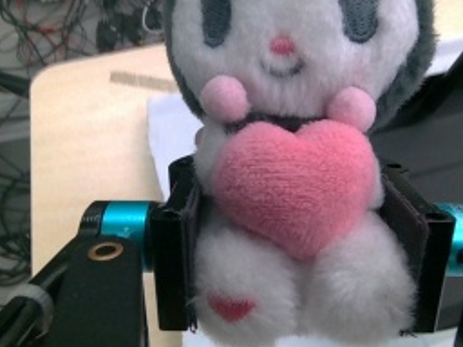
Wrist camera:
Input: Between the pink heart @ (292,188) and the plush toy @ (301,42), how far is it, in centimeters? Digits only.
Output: 2.5
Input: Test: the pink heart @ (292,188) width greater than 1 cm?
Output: Yes
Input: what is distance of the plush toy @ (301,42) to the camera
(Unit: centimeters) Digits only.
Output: 6.5
